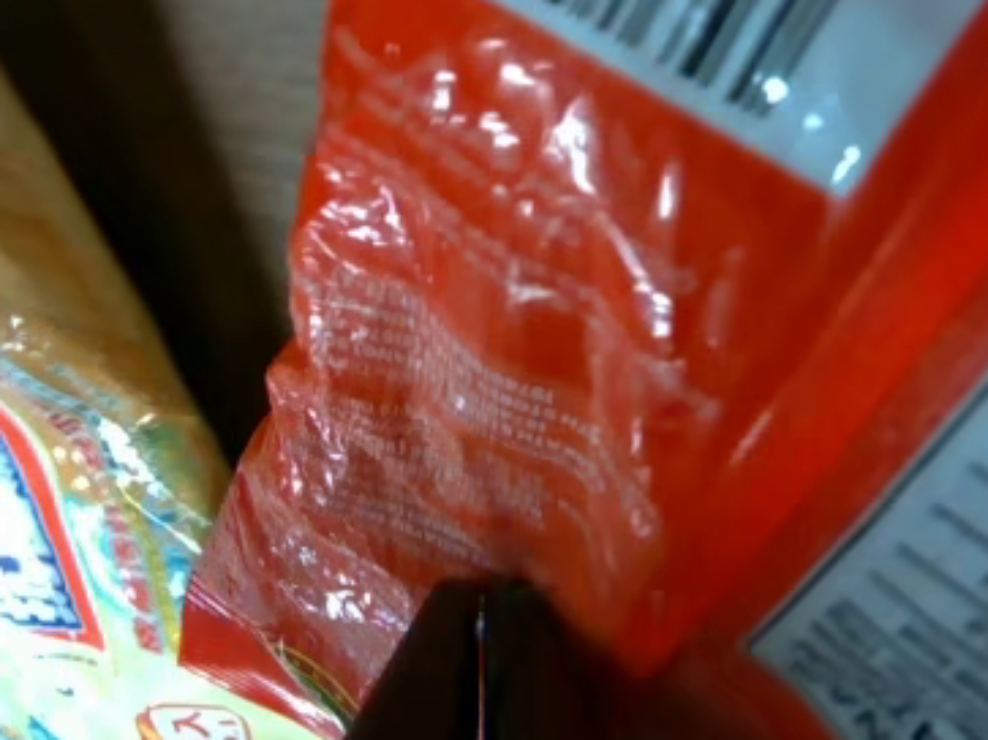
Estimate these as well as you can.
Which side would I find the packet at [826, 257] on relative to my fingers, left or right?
right

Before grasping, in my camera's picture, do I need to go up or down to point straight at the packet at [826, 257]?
up

